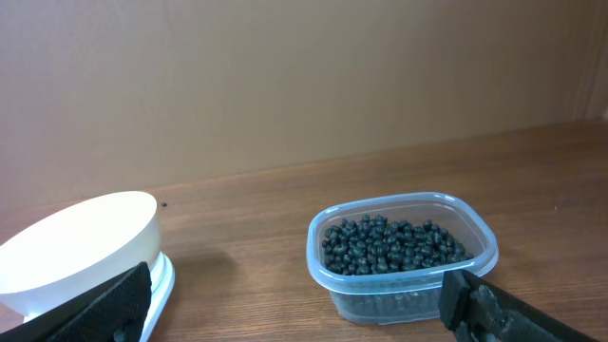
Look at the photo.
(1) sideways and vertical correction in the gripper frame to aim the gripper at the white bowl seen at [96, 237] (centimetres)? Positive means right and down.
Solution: (-27.2, 17.8)
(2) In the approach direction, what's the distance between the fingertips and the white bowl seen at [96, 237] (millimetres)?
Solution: 257
